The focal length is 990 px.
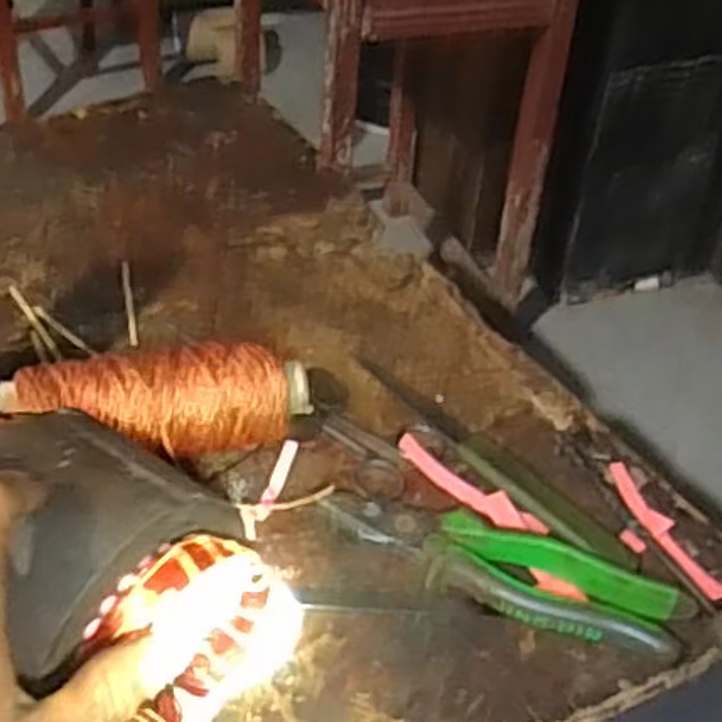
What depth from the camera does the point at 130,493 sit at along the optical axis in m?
0.399

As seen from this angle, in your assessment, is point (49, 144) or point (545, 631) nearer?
point (545, 631)

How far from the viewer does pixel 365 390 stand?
65.2 centimetres

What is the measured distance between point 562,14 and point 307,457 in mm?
958

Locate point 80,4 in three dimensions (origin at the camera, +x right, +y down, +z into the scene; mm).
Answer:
(-716, -911, 2464)

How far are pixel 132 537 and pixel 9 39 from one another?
1.897 metres

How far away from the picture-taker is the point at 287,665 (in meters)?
0.485

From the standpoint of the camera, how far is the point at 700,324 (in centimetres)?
171.1

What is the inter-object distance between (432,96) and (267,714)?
1.511 m

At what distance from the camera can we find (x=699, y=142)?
5.587ft

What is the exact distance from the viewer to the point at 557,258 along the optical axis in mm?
1742

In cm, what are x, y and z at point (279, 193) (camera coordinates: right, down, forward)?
(-7.0, -14.2, 83.2)

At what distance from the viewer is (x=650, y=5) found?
1.513 metres

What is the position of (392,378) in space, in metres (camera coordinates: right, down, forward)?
(0.020, 0.012, 0.664)

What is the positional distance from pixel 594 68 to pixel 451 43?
27.1 centimetres

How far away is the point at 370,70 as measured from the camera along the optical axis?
2122 millimetres

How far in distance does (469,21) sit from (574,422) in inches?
33.14

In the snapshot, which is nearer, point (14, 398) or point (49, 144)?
point (14, 398)

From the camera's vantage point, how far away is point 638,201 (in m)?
1.739

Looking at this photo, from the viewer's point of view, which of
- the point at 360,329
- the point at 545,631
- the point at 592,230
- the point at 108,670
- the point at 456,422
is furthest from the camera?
the point at 592,230

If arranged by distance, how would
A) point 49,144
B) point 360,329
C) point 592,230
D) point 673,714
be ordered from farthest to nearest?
point 592,230
point 673,714
point 49,144
point 360,329

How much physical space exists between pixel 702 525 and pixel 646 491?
0.117 feet

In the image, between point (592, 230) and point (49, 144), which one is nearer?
point (49, 144)
